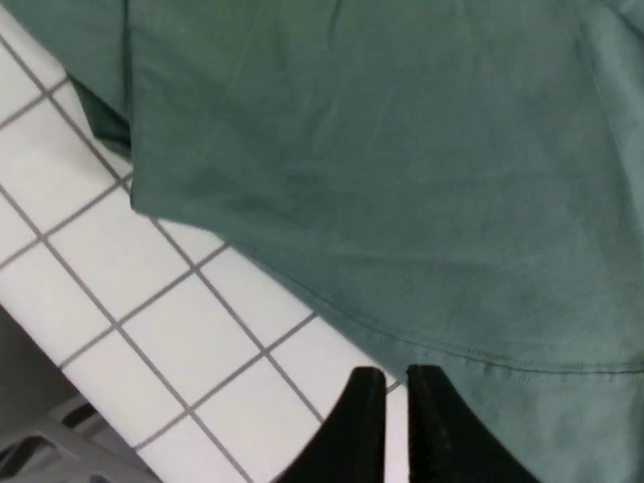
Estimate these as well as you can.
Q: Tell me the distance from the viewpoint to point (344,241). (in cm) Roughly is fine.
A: 27 cm
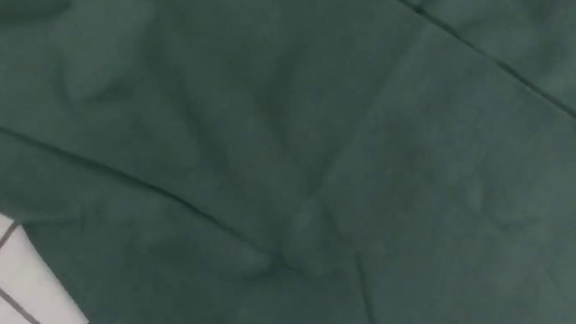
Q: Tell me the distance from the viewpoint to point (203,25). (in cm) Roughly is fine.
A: 30 cm
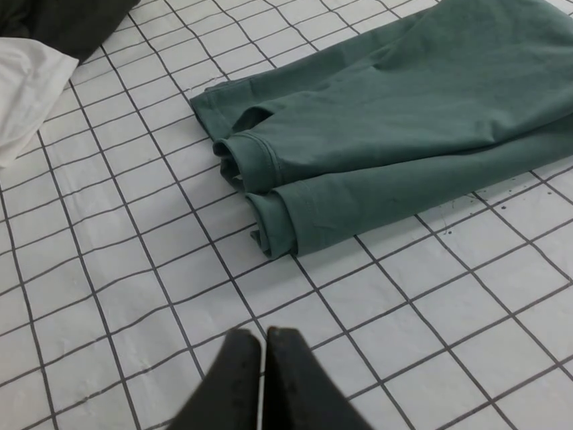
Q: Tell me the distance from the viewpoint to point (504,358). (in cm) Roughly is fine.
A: 37 cm
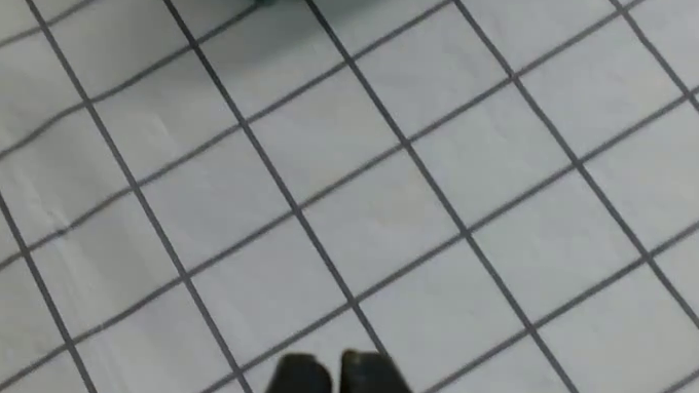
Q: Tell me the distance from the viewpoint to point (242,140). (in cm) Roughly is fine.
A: 35 cm
